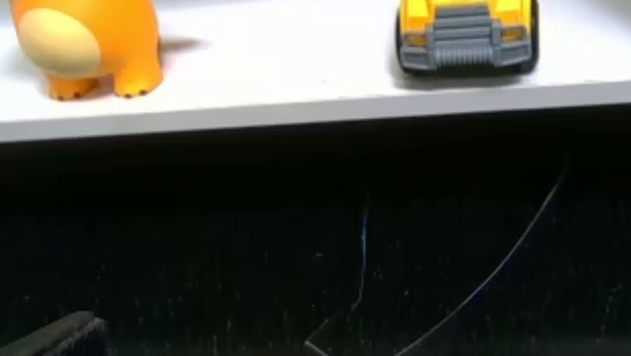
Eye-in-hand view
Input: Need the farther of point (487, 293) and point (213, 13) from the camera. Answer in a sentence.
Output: Point (213, 13) is further away.
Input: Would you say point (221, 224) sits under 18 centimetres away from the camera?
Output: No
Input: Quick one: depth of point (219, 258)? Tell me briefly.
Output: 38.0 centimetres from the camera.
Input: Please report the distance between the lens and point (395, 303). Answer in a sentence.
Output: I'd estimate 32.2 centimetres.
